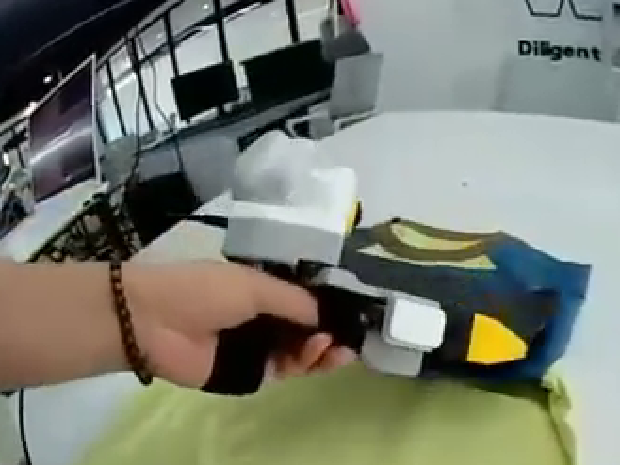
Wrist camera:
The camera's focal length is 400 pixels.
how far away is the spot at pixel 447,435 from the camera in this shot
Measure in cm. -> 19.6
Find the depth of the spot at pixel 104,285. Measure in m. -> 0.170
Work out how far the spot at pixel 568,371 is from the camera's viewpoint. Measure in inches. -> 8.1
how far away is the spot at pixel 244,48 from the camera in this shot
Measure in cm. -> 409.1
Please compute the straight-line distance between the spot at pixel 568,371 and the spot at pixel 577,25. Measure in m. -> 2.654
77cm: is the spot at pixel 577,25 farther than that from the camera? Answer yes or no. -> Yes.
